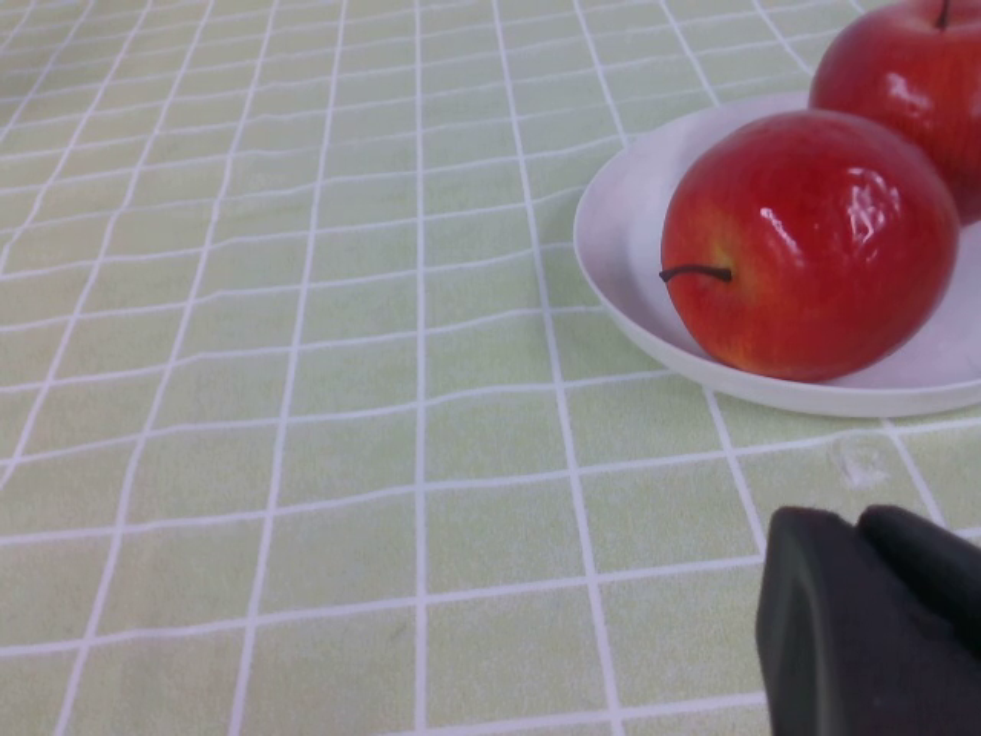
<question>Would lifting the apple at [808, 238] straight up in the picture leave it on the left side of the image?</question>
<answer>No</answer>
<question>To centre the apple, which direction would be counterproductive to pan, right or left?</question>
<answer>Left</answer>
